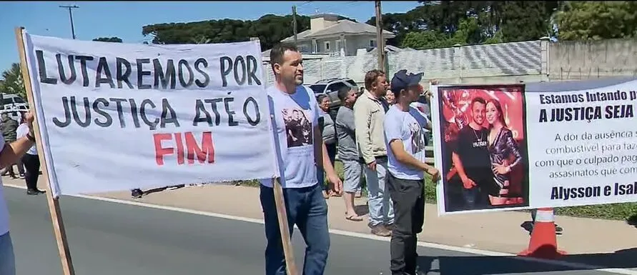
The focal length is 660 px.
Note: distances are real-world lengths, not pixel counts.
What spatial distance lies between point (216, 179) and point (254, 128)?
1.37ft

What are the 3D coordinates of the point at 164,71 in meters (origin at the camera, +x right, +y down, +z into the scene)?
(-0.99, -0.42, 4.21)

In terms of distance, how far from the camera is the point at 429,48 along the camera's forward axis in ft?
16.4

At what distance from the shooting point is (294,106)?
4.35 meters

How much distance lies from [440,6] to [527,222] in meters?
6.53

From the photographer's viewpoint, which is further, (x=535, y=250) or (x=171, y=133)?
(x=535, y=250)

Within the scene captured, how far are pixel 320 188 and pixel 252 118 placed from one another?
702 millimetres

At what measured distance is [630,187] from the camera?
5535mm

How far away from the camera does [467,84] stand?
5.43 meters

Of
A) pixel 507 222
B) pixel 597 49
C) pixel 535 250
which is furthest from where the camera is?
pixel 507 222

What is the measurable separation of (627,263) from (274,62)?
143 inches

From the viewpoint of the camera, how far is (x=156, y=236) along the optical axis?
26.3 feet

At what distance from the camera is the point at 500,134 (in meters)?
5.51

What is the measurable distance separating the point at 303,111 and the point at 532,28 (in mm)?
2977

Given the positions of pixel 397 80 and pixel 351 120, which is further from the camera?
pixel 351 120

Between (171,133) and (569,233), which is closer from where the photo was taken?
(171,133)

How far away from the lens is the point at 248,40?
444cm

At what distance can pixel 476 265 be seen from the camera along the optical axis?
19.4 ft

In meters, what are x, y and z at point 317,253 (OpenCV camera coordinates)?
(-0.01, 0.79, 4.48)

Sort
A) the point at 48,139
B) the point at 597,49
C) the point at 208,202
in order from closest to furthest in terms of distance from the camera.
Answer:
the point at 597,49 → the point at 48,139 → the point at 208,202

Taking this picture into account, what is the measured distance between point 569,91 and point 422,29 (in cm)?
367

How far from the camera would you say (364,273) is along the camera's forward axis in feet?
19.2

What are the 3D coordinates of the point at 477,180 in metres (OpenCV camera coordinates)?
(1.34, 0.36, 5.52)
